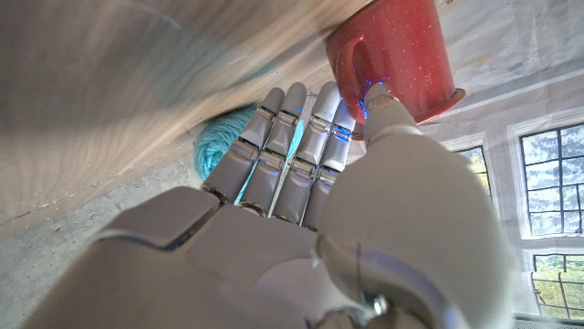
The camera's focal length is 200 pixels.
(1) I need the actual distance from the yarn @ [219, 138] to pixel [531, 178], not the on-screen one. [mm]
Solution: 693 millimeters
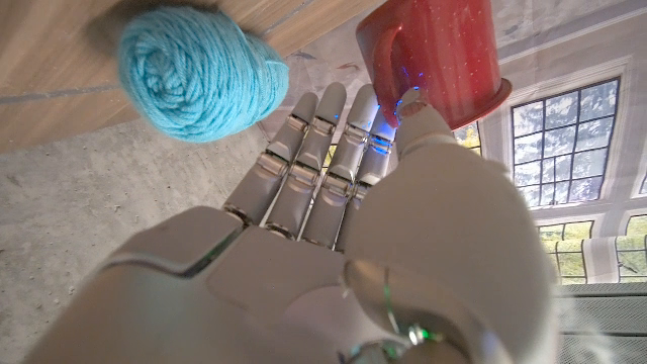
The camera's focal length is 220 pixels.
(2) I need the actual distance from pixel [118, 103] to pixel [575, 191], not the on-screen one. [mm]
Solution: 961 millimeters
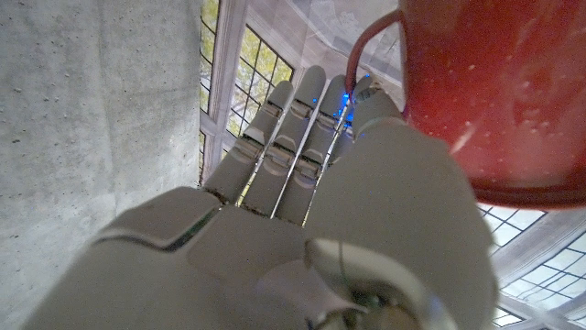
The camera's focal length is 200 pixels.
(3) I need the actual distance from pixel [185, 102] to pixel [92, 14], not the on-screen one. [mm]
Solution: 369 millimeters
